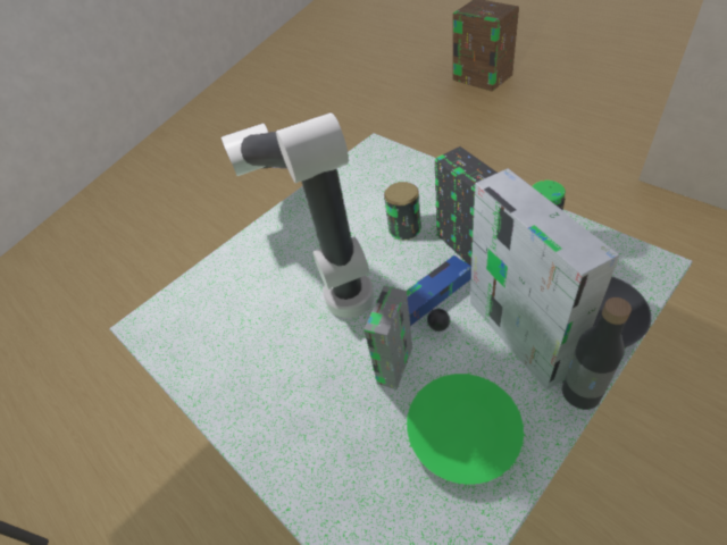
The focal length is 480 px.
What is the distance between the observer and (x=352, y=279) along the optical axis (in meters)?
0.886

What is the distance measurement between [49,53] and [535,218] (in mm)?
2591

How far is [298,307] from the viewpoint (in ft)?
3.215

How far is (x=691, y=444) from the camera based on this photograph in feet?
4.477

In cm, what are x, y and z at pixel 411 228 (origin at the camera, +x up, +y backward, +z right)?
(9.4, -103.6, 10.3)

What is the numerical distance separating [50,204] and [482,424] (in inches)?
101.23

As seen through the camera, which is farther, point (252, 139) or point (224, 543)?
point (224, 543)

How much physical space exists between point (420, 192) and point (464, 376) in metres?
0.510

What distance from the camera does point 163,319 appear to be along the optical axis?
1.008m

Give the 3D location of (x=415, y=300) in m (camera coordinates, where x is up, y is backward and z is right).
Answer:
(-0.052, -0.904, 0.097)

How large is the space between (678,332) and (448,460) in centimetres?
125.8

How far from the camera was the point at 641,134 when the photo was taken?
2.291 m

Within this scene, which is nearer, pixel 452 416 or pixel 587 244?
pixel 587 244

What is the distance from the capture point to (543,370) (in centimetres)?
77.2

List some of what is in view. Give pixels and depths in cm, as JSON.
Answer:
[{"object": "box", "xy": [390, 336], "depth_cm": 72.0}, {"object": "can", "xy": [402, 210], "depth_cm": 99.3}, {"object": "ball", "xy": [439, 319], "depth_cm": 86.6}, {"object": "bottle", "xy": [596, 357], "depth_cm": 66.0}]

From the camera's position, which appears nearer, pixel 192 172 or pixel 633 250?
pixel 633 250

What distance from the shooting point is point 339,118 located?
275.1 cm

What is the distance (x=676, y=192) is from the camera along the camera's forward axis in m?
2.004
